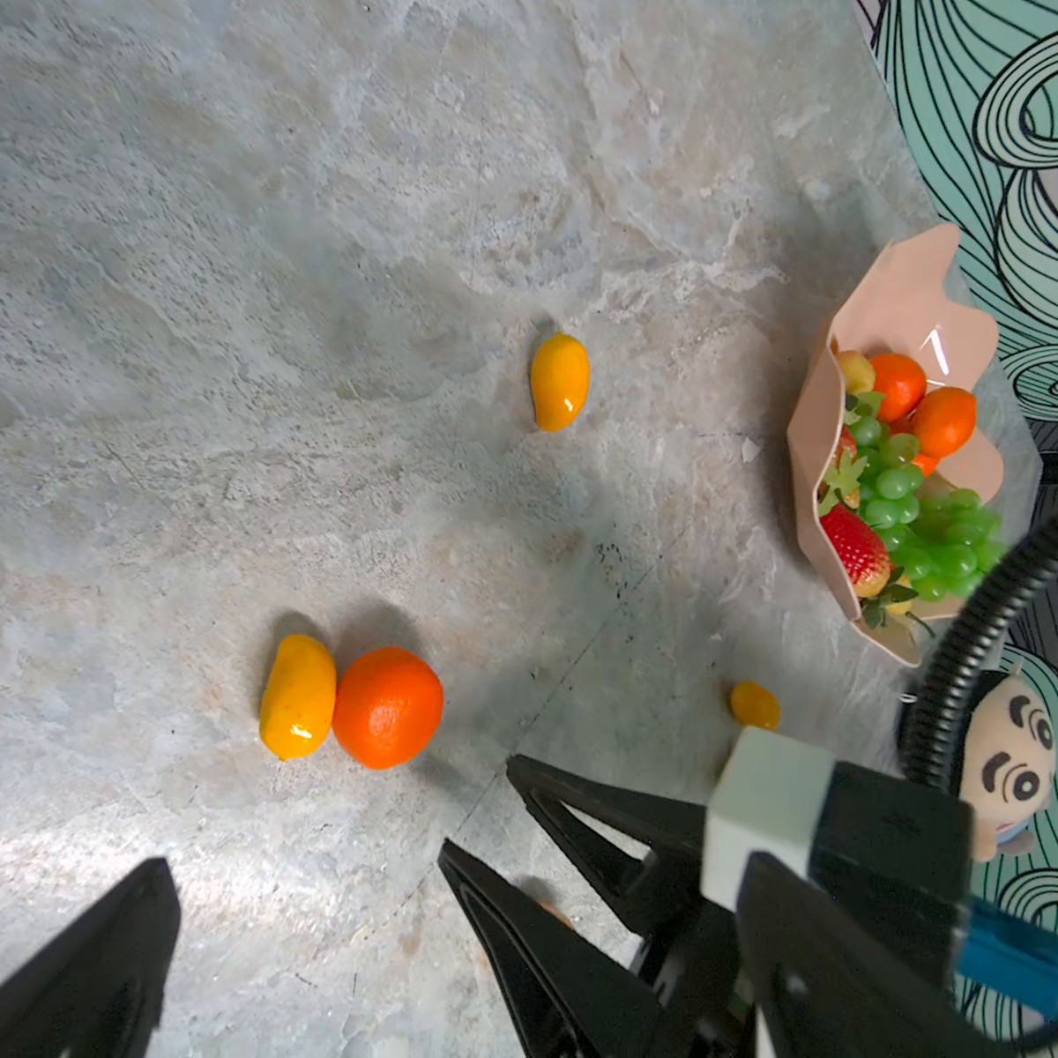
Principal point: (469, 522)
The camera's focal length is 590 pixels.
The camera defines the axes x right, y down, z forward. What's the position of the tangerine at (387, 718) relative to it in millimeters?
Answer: (-26, 59, 211)
